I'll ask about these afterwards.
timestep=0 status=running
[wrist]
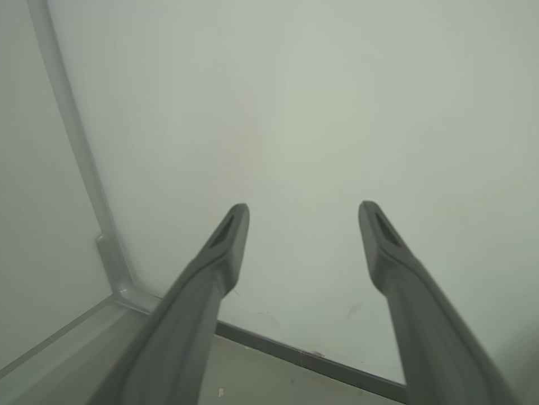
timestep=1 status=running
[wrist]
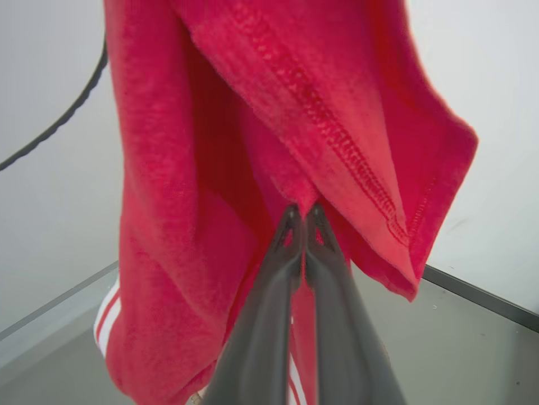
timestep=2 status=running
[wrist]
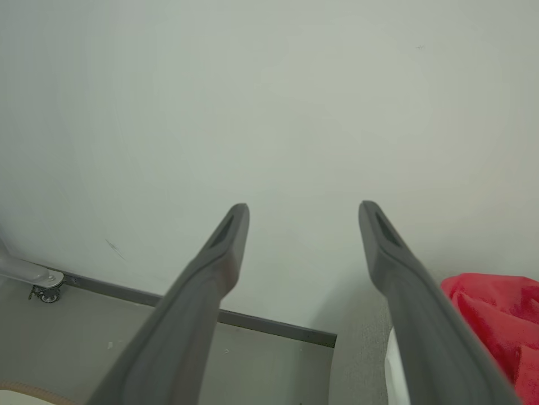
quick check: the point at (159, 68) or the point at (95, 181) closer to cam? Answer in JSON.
{"estimate": "point at (159, 68)"}
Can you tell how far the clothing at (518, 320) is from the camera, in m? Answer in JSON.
{"estimate_m": 0.200}
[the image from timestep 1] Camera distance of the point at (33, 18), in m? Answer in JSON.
{"estimate_m": 0.453}
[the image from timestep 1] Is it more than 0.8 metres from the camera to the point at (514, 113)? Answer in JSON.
{"estimate": false}
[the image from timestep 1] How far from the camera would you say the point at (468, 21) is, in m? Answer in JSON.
{"estimate_m": 0.350}
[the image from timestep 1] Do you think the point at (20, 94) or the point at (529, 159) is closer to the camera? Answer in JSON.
{"estimate": "point at (529, 159)"}
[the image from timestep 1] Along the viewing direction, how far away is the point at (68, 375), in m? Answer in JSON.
{"estimate_m": 0.515}
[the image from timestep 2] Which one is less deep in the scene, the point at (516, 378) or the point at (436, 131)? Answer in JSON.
{"estimate": "point at (516, 378)"}
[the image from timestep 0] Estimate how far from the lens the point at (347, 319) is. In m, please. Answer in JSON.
{"estimate_m": 0.477}
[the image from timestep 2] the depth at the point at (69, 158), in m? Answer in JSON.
{"estimate_m": 0.516}
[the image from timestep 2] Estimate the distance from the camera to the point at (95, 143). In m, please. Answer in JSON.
{"estimate_m": 0.483}
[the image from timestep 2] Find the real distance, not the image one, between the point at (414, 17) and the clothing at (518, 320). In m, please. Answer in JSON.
{"estimate_m": 0.297}
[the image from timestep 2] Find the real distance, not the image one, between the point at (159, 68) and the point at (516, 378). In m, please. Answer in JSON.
{"estimate_m": 0.482}
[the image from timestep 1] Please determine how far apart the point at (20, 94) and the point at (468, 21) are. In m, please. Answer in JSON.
{"estimate_m": 0.701}
